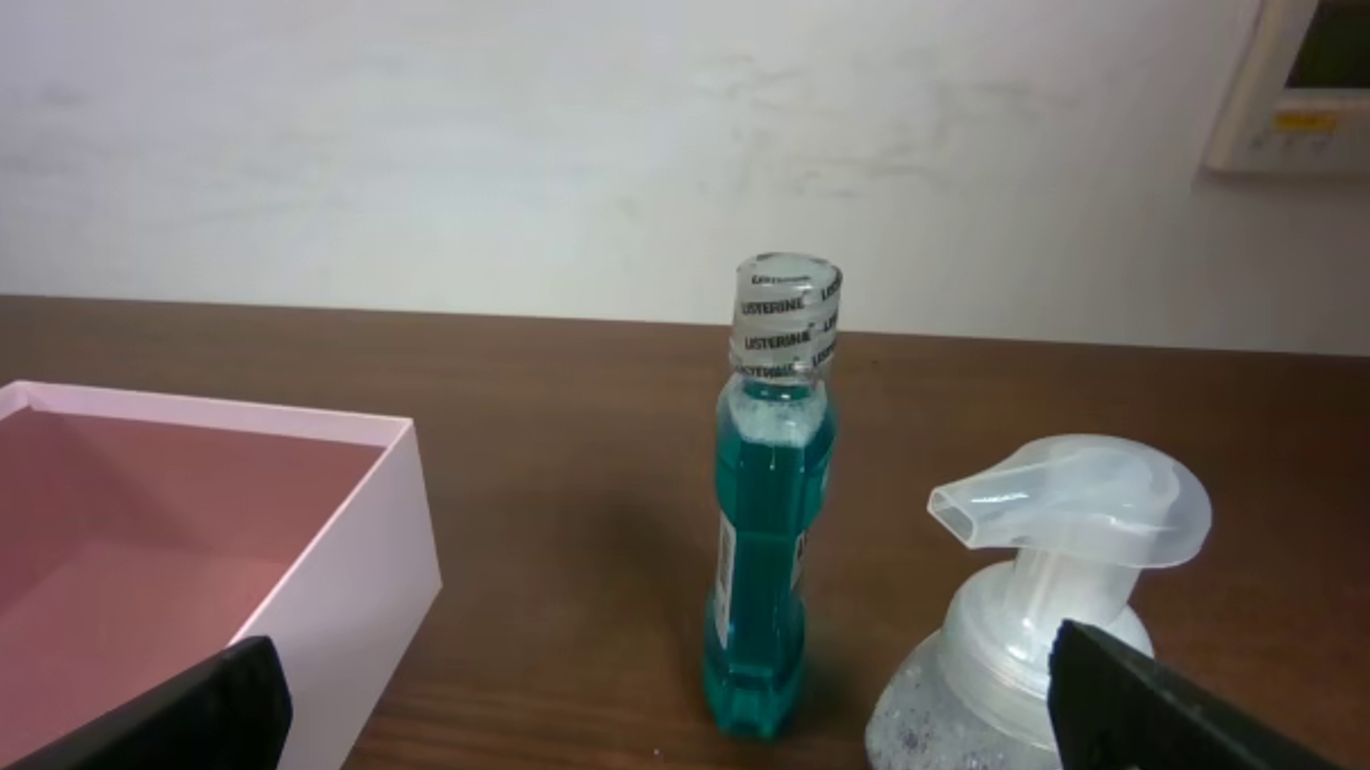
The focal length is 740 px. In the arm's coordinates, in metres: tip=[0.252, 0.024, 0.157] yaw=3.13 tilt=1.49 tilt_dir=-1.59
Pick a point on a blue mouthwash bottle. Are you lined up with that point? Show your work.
Blue mouthwash bottle: at (773, 407)
Spot straight below the gripper: below the image
Offset right in the image: about 0.040 m
Offset up in the image: about 0.122 m
Image right, in the arm's axes = (cos(yaw), sin(yaw)) = (cos(3.13), sin(3.13)) = (-1.000, 0.012)
Image up, in the arm's axes = (-sin(yaw), cos(yaw)) = (-0.012, -1.000)
Move = offset right * image right + offset up * image up = 0.040 * (-1.000, 0.012) + 0.122 * (-0.012, -1.000) = (-0.041, -0.122) m
New position = tip + move = (0.252, 0.024) + (-0.041, -0.122) = (0.211, -0.098) m
Length of the move = sqrt((-0.041)^2 + (-0.122)^2) = 0.129 m
Lined up (within 0.02 m)? 0.129 >= 0.02, so no
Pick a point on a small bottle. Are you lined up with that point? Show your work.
Small bottle: at (1087, 500)
Spot straight below the gripper: below the image
Offset right in the image: about 0.085 m
Offset up in the image: about 0.046 m
Image right, in the arm's axes = (cos(yaw), sin(yaw)) = (cos(3.13), sin(3.13)) = (-1.000, 0.012)
Image up, in the arm's axes = (-sin(yaw), cos(yaw)) = (-0.012, -1.000)
Move = offset right * image right + offset up * image up = 0.085 * (-1.000, 0.012) + 0.046 * (-0.012, -1.000) = (-0.086, -0.045) m
New position = tip + move = (0.252, 0.024) + (-0.086, -0.045) = (0.166, -0.021) m
Length of the move = sqrt((-0.086)^2 + (-0.045)^2) = 0.097 m
Lined up (within 0.02 m)? 0.097 >= 0.02, so no
